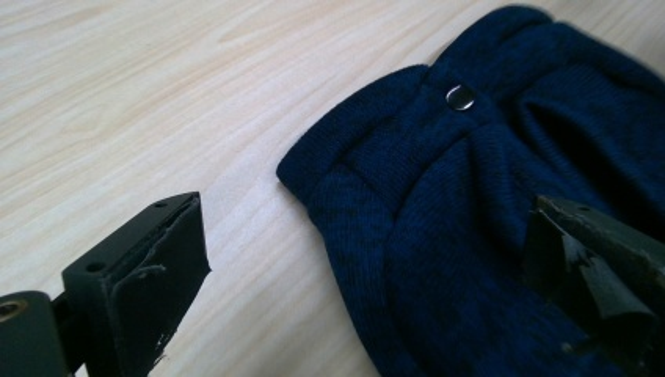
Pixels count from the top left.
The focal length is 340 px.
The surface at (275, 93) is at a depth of 6.7 inches.
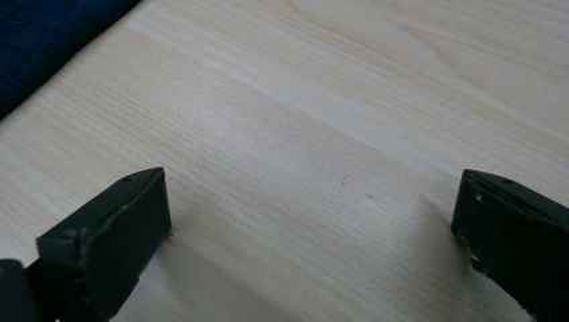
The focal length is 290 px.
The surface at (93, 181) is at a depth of 4.2 inches.
